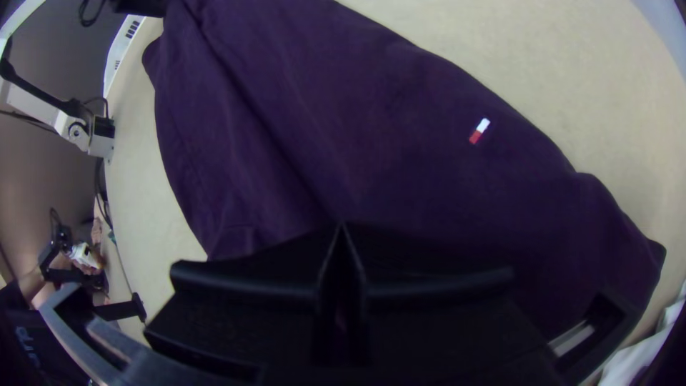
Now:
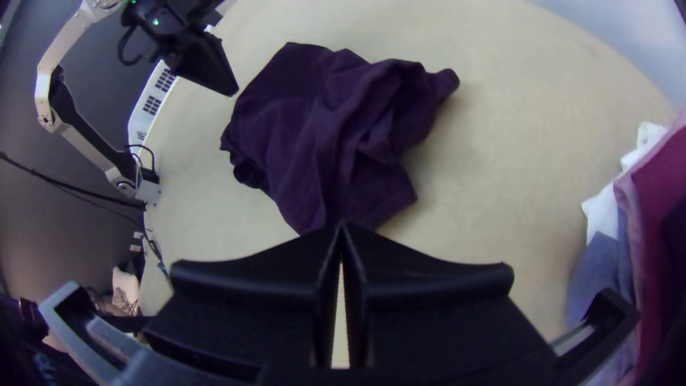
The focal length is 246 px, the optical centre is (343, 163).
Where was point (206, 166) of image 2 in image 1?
[145, 133]
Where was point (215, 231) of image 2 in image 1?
[148, 227]
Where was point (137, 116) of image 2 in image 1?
[119, 44]
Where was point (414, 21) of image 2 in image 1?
out of view
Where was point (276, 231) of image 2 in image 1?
hidden
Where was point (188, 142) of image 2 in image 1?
[138, 93]
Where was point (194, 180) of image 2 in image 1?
[135, 148]
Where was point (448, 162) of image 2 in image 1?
hidden
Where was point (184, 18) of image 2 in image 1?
out of view
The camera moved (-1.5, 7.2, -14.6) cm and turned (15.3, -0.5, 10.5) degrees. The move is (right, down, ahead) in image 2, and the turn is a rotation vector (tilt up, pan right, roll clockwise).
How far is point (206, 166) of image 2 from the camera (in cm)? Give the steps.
Match in image 1: (145, 133)
Lens distortion: too large to triangulate
Estimated depth ≈ 39.8 cm
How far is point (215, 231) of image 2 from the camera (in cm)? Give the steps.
Match in image 1: (148, 227)
Lens distortion: too large to triangulate
Estimated depth ≈ 34.2 cm
